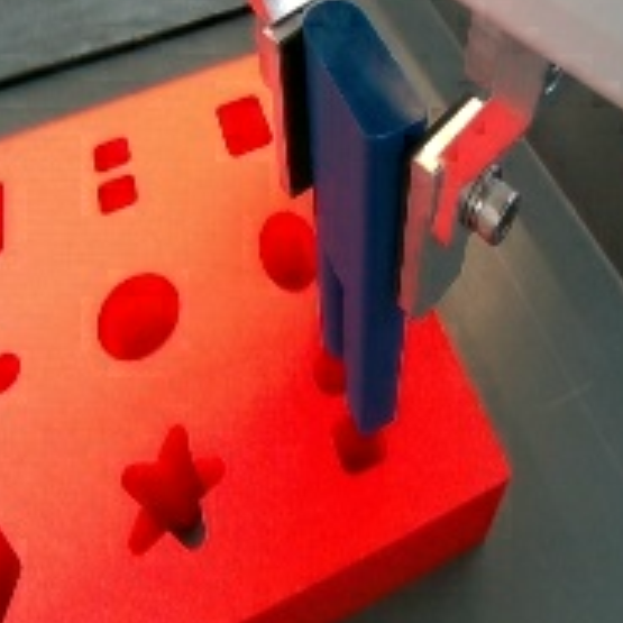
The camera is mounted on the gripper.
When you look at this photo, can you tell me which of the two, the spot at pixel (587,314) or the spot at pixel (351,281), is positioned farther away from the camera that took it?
The spot at pixel (587,314)
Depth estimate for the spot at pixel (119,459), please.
About 20.0 centimeters
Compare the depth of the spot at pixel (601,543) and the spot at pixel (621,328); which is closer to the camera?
The spot at pixel (601,543)
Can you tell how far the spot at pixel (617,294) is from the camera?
About 27.4 centimeters
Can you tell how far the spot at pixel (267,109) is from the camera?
About 29.1 centimeters
